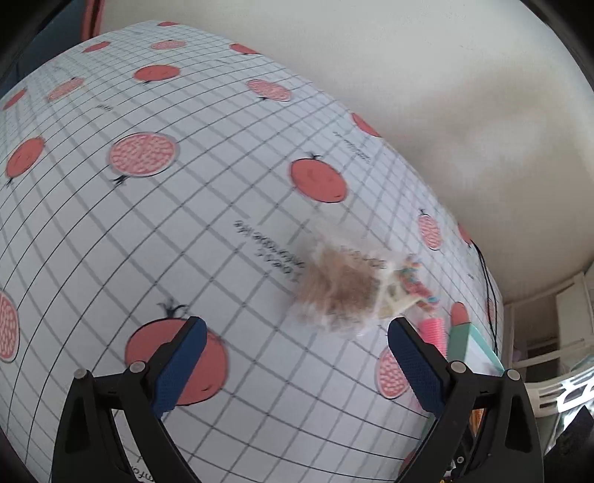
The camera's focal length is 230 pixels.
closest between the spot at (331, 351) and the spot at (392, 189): The spot at (331, 351)
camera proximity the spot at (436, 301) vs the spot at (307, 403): The spot at (307, 403)
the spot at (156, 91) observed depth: 18.9 cm
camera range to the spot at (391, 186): 29.9 cm
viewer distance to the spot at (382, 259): 16.9 cm
